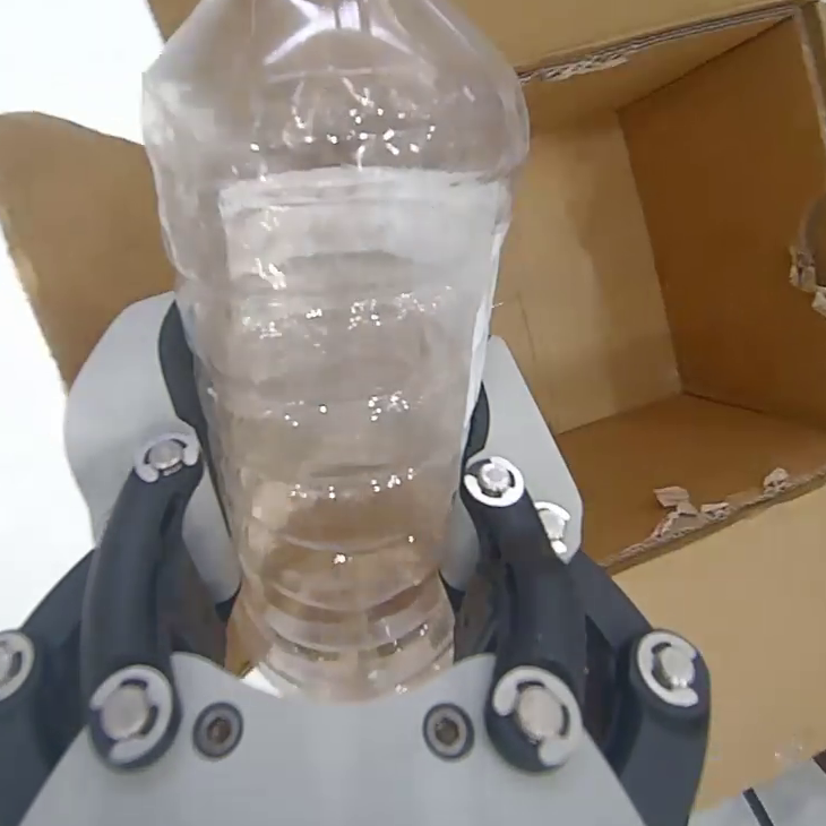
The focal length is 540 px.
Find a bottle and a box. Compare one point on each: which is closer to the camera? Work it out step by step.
Bottle: at (336, 134), depth ≈ 7.1 cm
Box: at (798, 233), depth ≈ 28.9 cm
Comparison: 7.1 < 28.9
Answer: bottle
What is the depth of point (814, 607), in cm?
25.2
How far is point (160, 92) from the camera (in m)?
0.078
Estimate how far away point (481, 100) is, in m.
0.074
